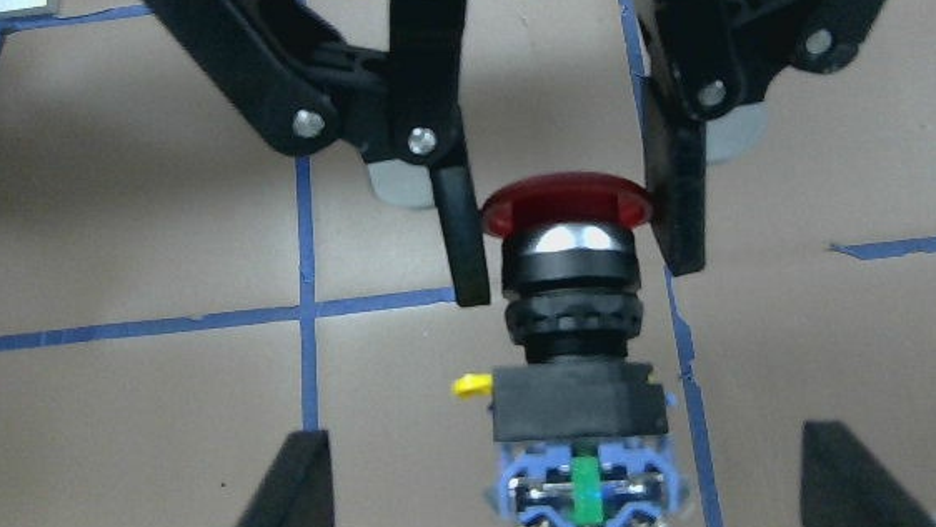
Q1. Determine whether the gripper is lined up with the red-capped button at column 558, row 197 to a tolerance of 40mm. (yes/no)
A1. no

